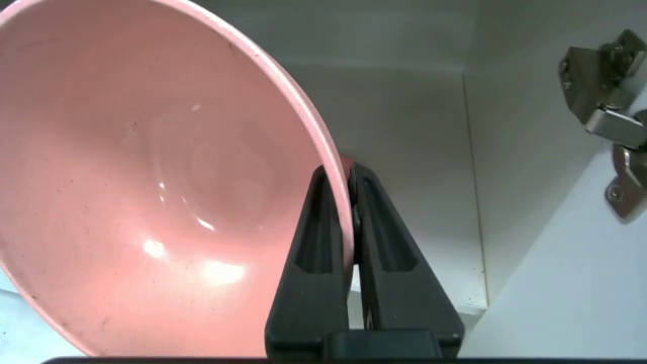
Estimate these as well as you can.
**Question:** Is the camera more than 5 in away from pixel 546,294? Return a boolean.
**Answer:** true

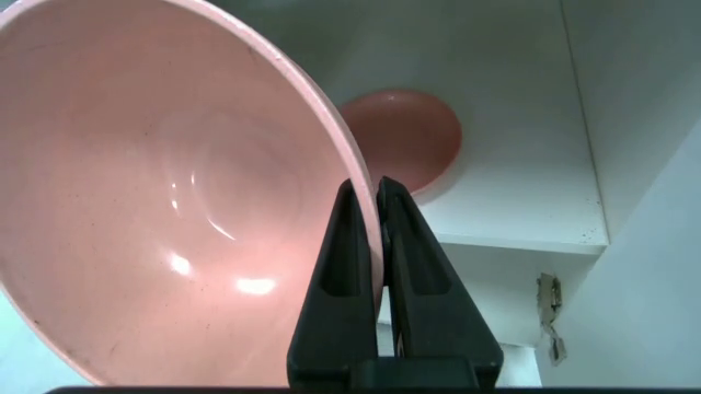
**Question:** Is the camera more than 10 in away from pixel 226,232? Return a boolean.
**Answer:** false

